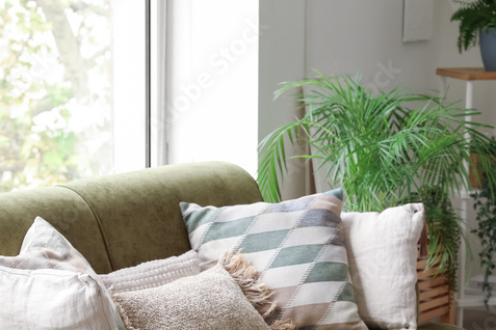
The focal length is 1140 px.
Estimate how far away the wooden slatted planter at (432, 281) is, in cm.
466.8
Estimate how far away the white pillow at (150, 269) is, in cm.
337.3
